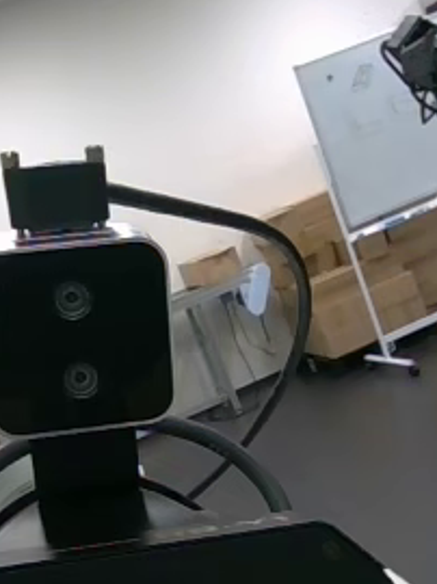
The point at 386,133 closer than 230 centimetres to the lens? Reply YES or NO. NO
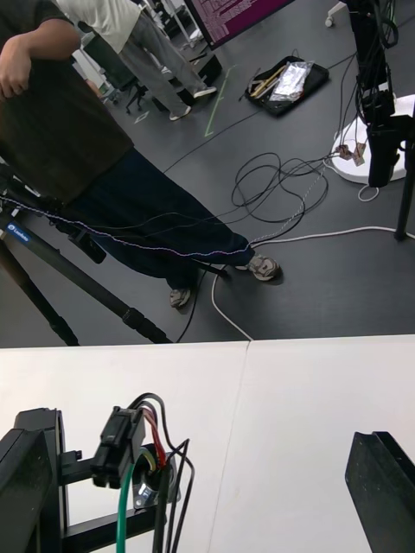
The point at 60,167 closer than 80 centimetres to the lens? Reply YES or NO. NO
